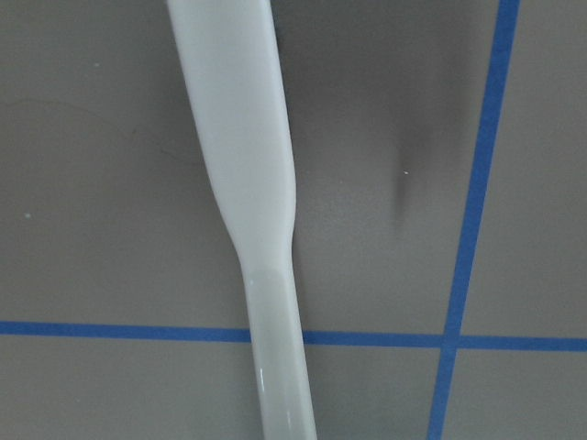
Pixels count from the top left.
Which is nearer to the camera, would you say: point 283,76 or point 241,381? point 283,76
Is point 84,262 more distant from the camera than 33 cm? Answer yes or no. No.
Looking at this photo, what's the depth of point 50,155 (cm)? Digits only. 23.5
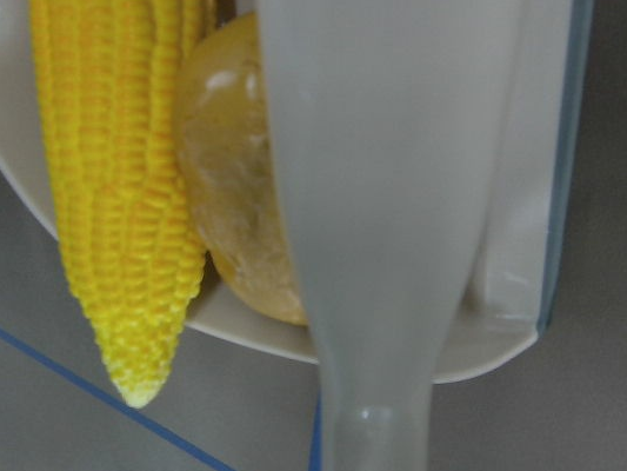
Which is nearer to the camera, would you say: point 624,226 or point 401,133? point 401,133
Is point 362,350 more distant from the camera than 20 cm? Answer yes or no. No.
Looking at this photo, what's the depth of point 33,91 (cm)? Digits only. 17.3
